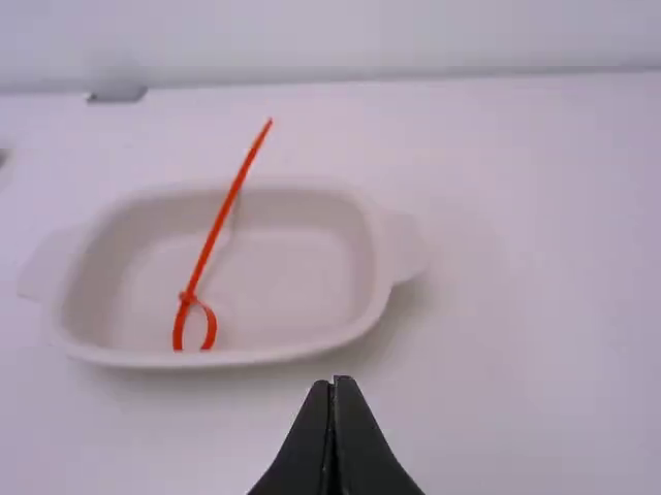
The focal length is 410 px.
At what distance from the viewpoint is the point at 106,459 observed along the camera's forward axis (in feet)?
0.676

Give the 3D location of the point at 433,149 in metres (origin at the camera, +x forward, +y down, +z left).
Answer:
(0.391, -0.100, -0.098)

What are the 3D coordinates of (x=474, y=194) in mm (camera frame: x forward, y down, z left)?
(343, -49, -121)

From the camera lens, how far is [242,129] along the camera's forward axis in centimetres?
42.4

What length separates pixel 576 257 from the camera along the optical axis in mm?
292

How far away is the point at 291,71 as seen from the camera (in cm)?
50.4

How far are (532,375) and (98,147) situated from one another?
429mm

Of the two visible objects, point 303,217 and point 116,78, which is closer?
point 303,217

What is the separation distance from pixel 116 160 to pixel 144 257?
151 millimetres

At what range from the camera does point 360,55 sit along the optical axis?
49.1cm

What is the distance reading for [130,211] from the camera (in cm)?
28.6

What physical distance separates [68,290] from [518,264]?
29.2 cm

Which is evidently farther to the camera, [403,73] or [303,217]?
[403,73]

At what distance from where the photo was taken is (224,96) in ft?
1.565

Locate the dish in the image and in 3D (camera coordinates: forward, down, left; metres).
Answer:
(310, 345), at (0.205, 0.047, 0.011)

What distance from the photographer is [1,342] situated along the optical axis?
25.4 centimetres

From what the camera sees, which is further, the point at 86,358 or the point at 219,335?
the point at 219,335

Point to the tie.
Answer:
[214, 242]

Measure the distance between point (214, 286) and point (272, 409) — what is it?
9.8 cm
